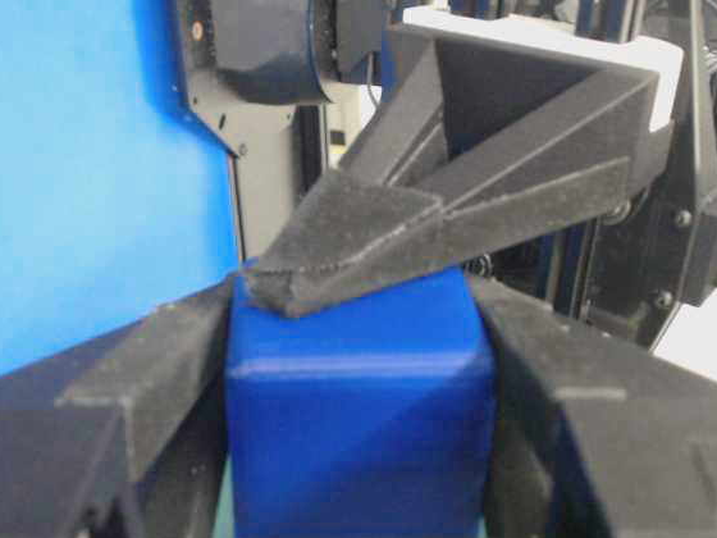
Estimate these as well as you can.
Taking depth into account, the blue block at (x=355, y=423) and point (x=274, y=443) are 11 millimetres apart.
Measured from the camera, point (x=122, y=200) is 524 millimetres away.
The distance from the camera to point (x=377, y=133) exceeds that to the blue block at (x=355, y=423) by 43 millimetres.
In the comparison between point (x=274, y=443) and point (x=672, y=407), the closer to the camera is point (x=672, y=407).
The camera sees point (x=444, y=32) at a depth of 178 millimetres.
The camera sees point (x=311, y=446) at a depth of 114 millimetres.
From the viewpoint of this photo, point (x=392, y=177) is 148 millimetres away.
